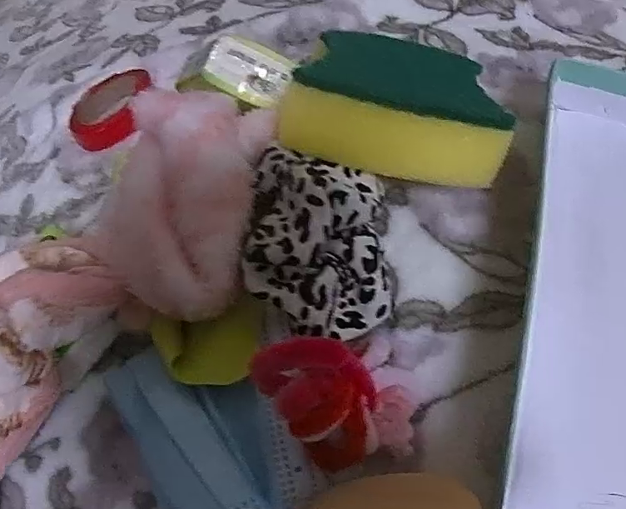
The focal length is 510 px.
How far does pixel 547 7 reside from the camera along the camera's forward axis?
0.283 meters

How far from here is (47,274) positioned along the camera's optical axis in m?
0.158

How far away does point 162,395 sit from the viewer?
0.510ft

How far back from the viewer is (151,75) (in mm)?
305

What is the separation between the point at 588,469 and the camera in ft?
0.449

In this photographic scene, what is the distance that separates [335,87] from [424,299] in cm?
8.3

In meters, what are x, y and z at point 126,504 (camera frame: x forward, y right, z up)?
(0.162, -0.071, -0.085)

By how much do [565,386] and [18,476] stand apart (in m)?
0.219

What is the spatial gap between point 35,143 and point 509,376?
0.319 meters

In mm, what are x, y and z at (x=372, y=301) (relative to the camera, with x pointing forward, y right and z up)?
(163, 19, -15)

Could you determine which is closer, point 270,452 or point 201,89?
point 270,452

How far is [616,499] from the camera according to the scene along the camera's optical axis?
0.424 ft

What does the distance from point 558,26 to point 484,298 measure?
0.711 ft

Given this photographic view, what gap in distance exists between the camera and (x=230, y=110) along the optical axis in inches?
7.00

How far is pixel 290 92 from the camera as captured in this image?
0.545 feet

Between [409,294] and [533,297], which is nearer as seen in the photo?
[533,297]

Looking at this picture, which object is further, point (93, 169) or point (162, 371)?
point (93, 169)

